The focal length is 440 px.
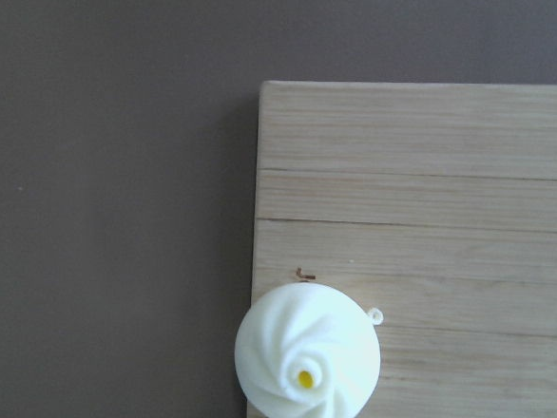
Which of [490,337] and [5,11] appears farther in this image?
[5,11]

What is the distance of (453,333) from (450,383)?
22 mm

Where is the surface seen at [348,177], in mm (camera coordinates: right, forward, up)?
(32, 198, 14)

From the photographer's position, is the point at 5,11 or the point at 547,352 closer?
the point at 547,352

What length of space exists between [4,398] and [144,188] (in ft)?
0.435

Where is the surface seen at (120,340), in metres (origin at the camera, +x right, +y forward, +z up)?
(-0.080, 0.226, -0.067)

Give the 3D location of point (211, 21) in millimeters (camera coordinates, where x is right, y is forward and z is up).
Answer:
(-34, 222, 95)

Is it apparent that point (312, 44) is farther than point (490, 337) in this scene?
Yes

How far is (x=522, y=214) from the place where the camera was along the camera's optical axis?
19.1 centimetres

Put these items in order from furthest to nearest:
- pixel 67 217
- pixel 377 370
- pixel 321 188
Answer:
1. pixel 67 217
2. pixel 321 188
3. pixel 377 370

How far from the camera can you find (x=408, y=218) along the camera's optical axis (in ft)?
0.642

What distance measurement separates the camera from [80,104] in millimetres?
228

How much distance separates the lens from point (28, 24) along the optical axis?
0.758 feet

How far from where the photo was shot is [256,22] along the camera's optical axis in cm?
22.0

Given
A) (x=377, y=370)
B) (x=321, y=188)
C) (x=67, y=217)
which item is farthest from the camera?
(x=67, y=217)

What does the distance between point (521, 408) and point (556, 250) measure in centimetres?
7.1

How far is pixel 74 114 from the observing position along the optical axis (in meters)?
0.229

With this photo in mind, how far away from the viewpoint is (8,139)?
232 mm

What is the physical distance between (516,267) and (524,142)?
0.182 ft

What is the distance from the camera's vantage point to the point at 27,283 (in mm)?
231

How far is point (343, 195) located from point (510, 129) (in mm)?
79

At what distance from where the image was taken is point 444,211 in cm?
19.4
